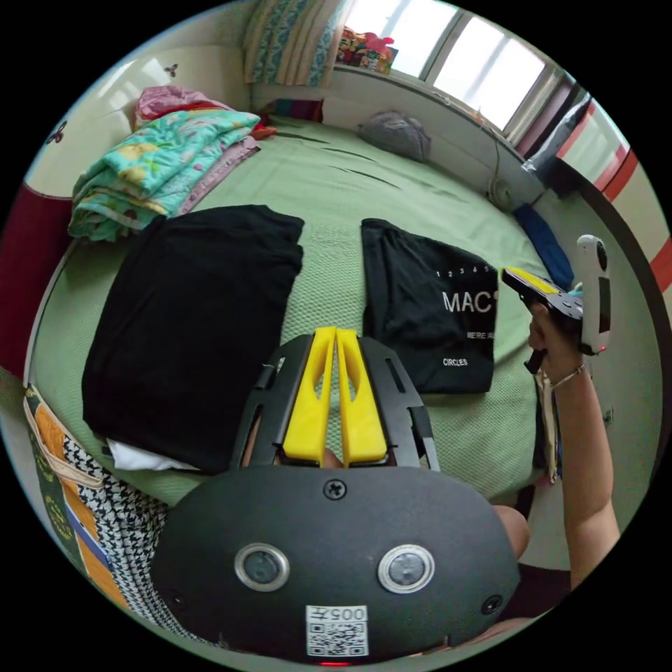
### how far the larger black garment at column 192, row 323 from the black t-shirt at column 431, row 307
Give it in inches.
17.3 inches

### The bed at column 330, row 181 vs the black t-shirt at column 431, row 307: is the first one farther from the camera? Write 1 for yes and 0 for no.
1

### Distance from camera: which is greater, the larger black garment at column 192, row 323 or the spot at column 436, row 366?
The spot at column 436, row 366

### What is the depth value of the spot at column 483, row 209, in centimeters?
87.4 centimeters

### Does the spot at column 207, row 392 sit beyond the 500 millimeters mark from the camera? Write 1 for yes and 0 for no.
0

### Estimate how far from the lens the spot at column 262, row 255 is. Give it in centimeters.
28.0 centimeters

